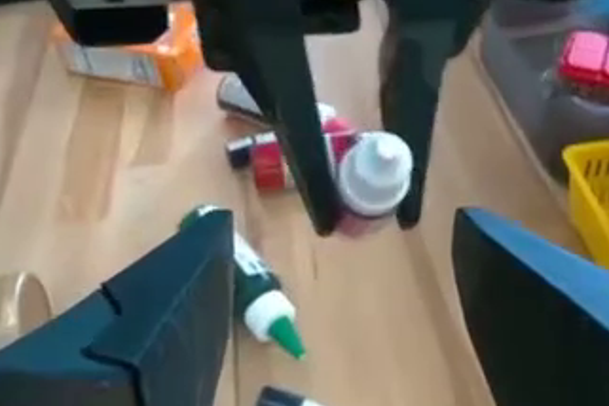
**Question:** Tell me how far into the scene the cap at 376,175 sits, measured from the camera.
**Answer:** roughly 14.5cm

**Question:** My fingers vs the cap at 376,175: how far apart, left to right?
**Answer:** right 0.8cm

